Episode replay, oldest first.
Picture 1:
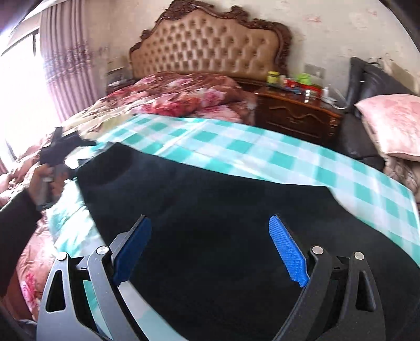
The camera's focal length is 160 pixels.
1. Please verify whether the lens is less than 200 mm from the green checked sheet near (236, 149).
no
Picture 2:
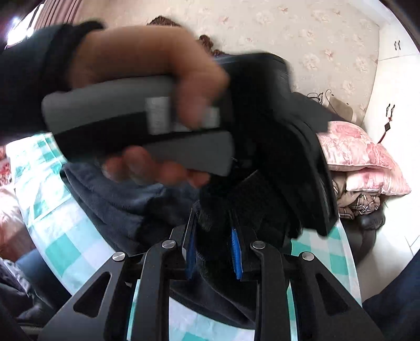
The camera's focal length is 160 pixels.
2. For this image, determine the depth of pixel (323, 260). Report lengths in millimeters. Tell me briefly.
245 mm from the camera.
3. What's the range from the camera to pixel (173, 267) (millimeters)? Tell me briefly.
Maybe 69 mm.
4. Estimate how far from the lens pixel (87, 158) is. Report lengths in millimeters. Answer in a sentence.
Its depth is about 68 mm.
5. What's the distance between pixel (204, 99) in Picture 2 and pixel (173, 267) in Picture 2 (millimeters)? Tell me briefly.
Around 86 mm.
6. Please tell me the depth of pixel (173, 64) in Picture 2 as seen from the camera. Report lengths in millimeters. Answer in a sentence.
Pixel (173, 64) in Picture 2 sits about 70 mm away.
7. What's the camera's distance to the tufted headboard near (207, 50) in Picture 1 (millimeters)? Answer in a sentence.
It's roughly 1192 mm from the lens.
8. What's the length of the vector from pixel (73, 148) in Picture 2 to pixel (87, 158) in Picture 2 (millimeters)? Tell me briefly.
Looks like 10 mm.
